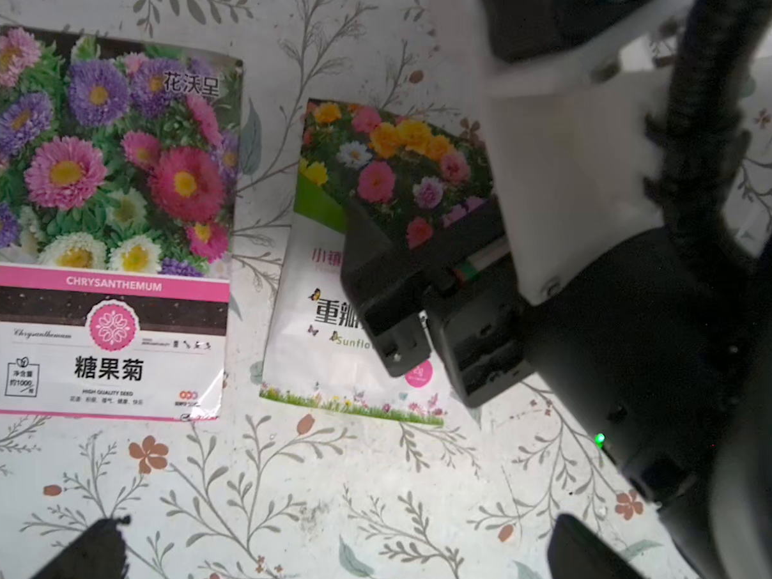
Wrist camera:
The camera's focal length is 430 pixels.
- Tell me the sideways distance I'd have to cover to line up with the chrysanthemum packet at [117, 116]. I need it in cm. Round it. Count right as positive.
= -10
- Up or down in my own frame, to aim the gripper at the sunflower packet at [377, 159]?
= up
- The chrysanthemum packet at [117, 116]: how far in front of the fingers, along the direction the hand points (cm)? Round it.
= 16
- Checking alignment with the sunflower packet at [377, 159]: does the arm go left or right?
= right
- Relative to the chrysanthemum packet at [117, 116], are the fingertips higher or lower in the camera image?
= lower
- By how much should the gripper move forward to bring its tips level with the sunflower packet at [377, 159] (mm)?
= 165
